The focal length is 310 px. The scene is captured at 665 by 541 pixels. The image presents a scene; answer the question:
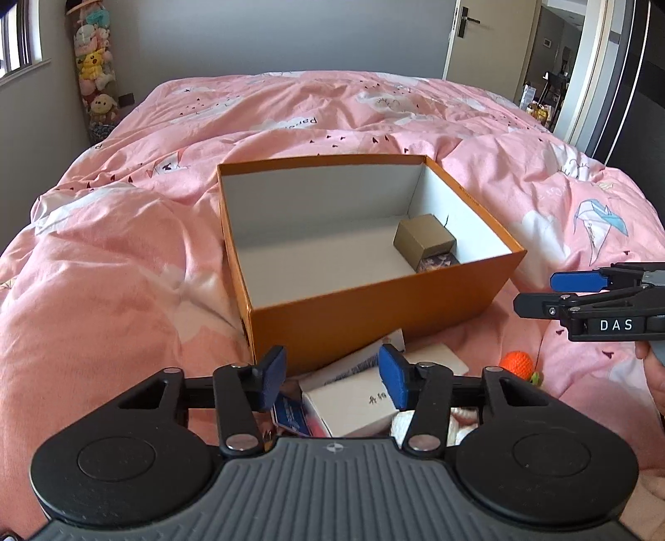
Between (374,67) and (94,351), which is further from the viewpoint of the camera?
(374,67)

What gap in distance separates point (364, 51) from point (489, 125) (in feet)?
4.466

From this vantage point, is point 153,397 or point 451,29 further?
point 451,29

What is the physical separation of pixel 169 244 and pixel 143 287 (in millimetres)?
89

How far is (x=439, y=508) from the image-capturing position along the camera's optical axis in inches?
1.61

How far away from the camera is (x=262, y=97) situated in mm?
718

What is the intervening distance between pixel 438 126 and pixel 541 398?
2.959 ft

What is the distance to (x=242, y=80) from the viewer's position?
1029 mm

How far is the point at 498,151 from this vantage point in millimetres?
509

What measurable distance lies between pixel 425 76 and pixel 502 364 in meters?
2.329

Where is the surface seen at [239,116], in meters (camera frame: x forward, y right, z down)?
(0.673, -0.236, -0.401)

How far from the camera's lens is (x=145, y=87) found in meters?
1.540

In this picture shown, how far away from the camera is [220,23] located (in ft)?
4.504

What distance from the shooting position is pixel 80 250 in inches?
10.11

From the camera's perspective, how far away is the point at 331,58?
1732 millimetres

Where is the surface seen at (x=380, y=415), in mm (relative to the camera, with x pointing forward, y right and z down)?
(236, 38, 114)

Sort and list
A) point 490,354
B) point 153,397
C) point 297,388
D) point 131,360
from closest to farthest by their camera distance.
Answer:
1. point 153,397
2. point 131,360
3. point 297,388
4. point 490,354

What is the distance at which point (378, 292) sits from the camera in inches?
9.36

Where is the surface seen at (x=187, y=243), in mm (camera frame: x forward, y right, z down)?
(344, -177, -41)

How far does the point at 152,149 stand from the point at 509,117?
1291 millimetres

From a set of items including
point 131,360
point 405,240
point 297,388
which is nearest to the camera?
point 131,360

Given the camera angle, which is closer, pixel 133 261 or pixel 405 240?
pixel 133 261

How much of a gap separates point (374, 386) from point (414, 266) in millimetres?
202
